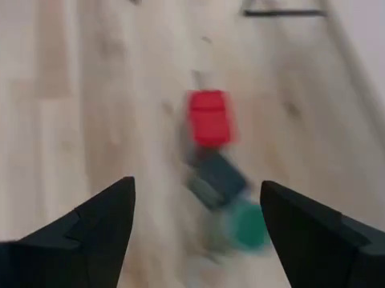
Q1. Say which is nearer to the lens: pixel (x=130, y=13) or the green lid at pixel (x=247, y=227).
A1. green lid at pixel (x=247, y=227)

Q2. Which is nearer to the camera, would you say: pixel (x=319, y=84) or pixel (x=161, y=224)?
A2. pixel (x=161, y=224)

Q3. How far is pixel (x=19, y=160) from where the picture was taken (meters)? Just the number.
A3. 0.307

